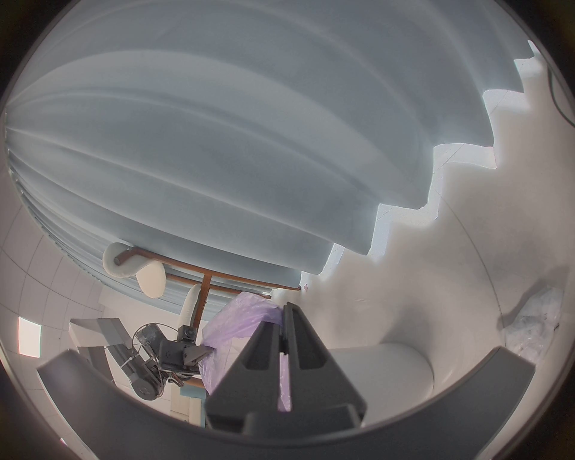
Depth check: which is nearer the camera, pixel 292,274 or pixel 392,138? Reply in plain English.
Looking at pixel 292,274 and pixel 392,138, the camera sits closer to pixel 392,138.
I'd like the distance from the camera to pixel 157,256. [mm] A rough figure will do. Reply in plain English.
The range from the camera to pixel 157,256 is 453 mm.
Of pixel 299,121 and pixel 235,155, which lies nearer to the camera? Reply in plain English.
In this photo, of pixel 299,121 and pixel 235,155, the one closer to the camera is pixel 299,121.
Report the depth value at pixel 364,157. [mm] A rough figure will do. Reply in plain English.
The range from the camera to pixel 364,157 is 203 mm.
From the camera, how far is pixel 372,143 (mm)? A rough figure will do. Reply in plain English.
Pixel 372,143 has a depth from the camera of 178 mm.
